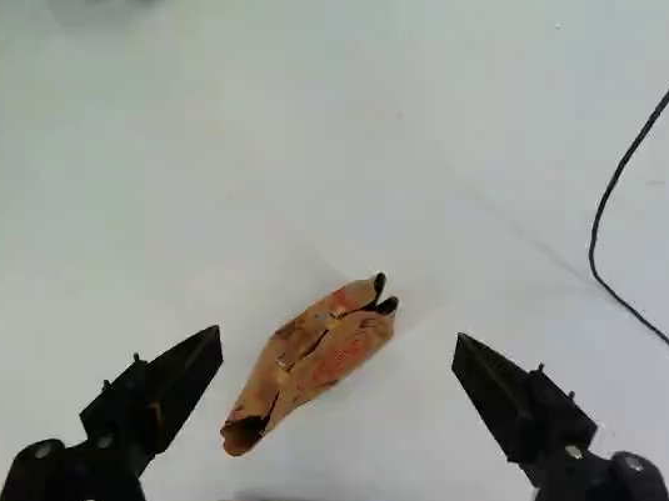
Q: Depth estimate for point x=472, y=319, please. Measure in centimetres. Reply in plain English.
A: Point x=472, y=319 is at a depth of 86.2 cm.
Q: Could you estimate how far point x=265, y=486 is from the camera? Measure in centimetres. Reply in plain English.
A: The distance between the camera and point x=265, y=486 comes out to 77.0 cm.
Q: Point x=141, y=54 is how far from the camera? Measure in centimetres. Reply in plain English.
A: From the viewpoint of this photo, point x=141, y=54 is 105.9 cm away.
